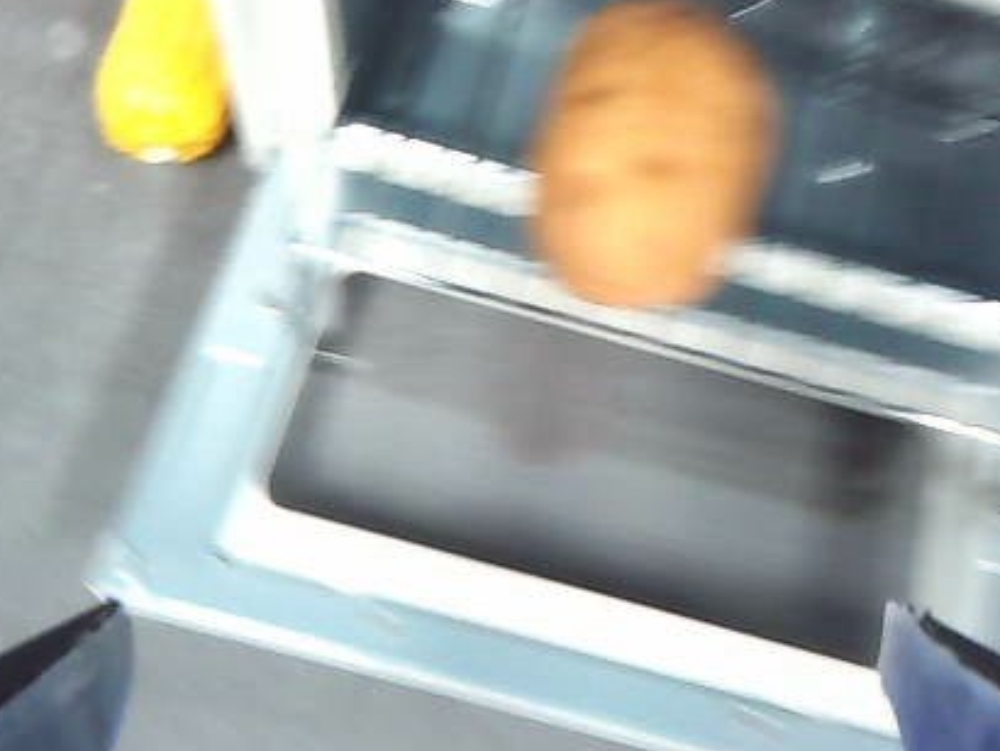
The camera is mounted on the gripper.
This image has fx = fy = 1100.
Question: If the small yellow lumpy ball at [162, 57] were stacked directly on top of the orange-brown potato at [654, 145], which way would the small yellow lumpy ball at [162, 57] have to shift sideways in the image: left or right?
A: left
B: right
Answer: B

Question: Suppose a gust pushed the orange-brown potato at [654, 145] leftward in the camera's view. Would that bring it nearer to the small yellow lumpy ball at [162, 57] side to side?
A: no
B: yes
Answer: B

